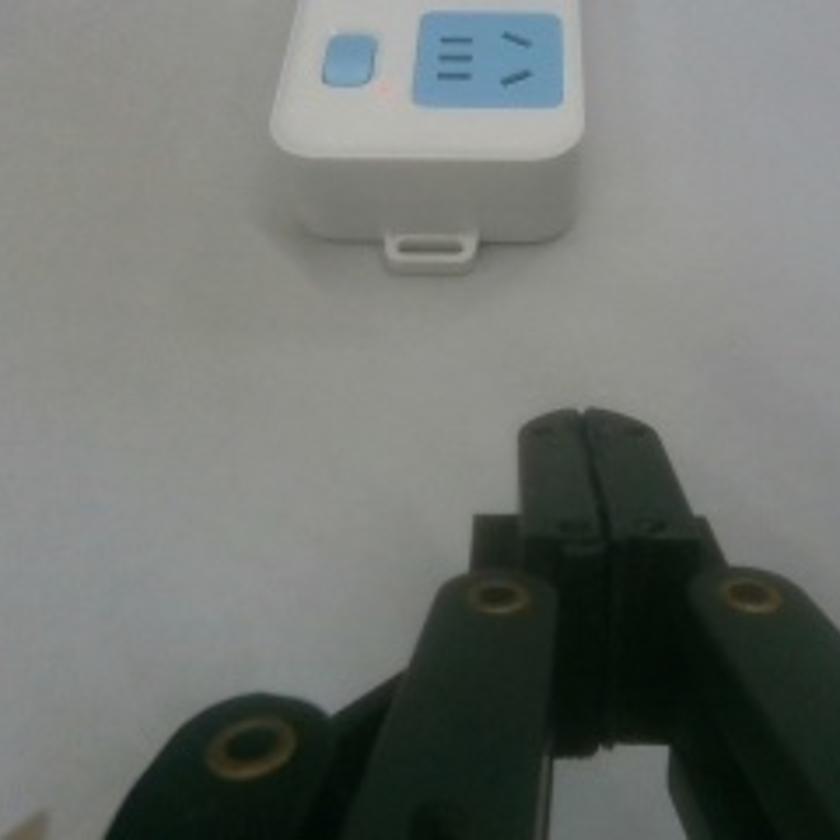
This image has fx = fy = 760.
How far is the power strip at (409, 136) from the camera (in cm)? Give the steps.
Real size ~ 6.7 cm
Endpoints: (274, 136), (582, 136)
Size in the image = 582 - 274 = 308 px
Depth = focal length * real size / size in the image = 760 * 6.7 / 308 = 16.5 cm
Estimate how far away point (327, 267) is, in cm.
18.4
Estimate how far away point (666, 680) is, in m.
0.08
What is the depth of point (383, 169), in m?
0.17
